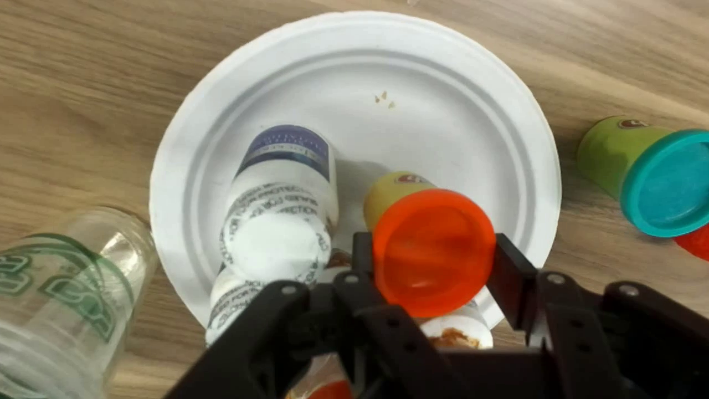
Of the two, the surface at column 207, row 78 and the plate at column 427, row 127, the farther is the plate at column 427, row 127.
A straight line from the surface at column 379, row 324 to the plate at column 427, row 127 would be 5.6 inches long.
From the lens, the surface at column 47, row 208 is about 8.7 inches away.
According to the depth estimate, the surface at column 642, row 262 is 10.5 inches from the camera.
